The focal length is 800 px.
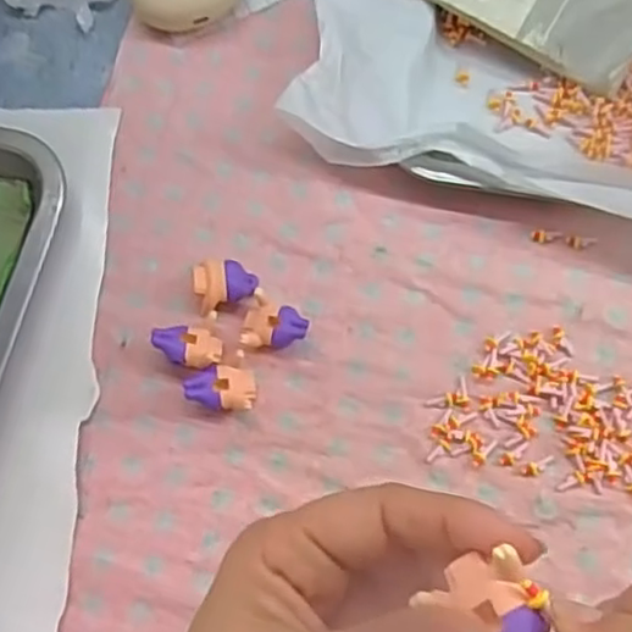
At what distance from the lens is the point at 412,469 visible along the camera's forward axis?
35.4cm

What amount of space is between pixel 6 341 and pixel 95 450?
0.07 m

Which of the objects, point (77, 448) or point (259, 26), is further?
point (259, 26)

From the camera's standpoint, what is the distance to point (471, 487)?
350 mm

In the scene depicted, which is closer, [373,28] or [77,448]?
[77,448]

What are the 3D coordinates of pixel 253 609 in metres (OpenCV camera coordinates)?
(-0.016, 0.075, 0.205)

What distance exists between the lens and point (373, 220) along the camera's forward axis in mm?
392

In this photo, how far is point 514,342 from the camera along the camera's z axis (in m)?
0.37

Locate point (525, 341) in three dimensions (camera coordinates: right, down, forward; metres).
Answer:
(0.096, 0.012, 0.367)

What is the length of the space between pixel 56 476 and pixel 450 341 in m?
0.19

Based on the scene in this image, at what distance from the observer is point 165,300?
387 mm

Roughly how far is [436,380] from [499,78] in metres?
0.17

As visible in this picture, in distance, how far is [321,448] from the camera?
361 millimetres

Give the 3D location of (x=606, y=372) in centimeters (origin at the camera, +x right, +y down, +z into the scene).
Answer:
(13.2, 2.6, 36.2)

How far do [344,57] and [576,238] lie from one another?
143 millimetres

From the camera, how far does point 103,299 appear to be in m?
0.39

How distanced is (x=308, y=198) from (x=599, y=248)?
0.469ft

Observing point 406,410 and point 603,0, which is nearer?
point 406,410

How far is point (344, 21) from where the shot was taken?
1.315ft

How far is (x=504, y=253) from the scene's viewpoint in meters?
0.38

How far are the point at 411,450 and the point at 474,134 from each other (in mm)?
149
